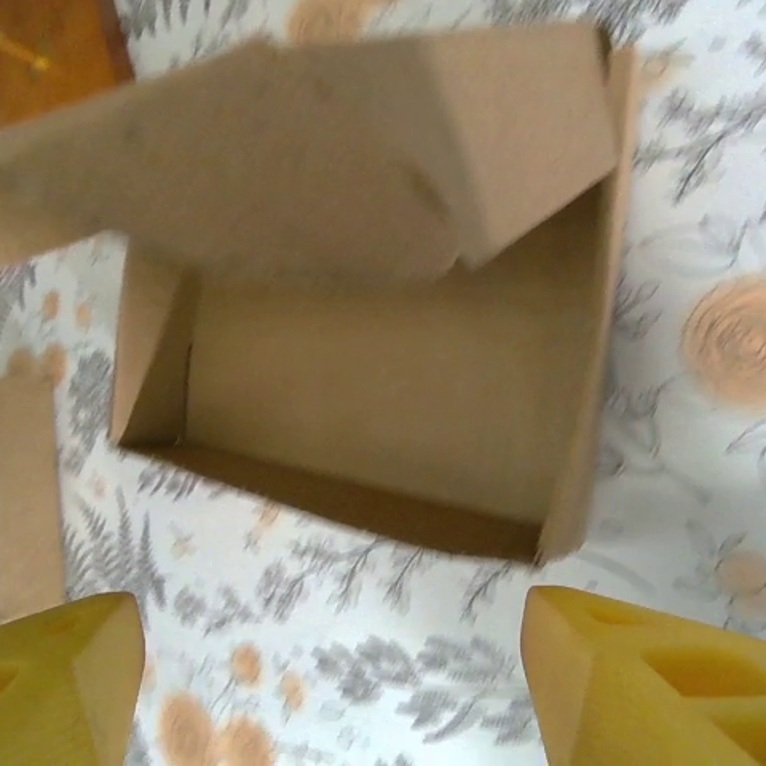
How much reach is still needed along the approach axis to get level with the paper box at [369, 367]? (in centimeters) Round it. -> ~16 centimeters
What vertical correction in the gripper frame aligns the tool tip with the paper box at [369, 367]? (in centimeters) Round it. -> 3 centimeters down
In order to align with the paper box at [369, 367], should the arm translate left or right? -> right
